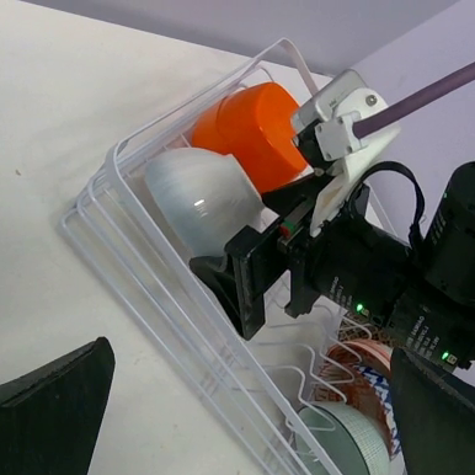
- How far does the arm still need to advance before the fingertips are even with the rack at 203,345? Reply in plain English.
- For the fingertips to be even with the rack, the arm must advance 177 millimetres.
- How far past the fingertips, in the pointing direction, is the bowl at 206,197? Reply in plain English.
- Along where the gripper points, the separation between its tips and the bowl at 206,197 is 218 millimetres.
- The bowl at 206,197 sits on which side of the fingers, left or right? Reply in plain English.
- To line up with the bowl at 206,197, the gripper must shift left.
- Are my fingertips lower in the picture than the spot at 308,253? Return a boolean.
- True.
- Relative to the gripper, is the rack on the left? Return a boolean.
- True
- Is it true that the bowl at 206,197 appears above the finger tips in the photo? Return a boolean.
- True.
